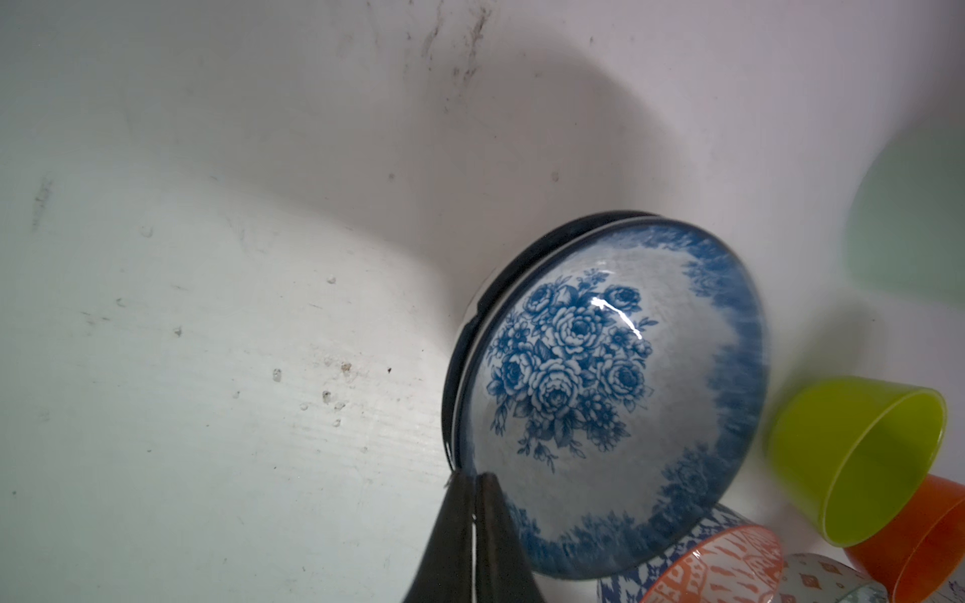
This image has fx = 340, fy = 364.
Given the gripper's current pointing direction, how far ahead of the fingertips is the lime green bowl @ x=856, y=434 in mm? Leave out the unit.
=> 83
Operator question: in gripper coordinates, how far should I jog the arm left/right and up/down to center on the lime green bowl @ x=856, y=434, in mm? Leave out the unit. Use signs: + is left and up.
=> (-227, -72)
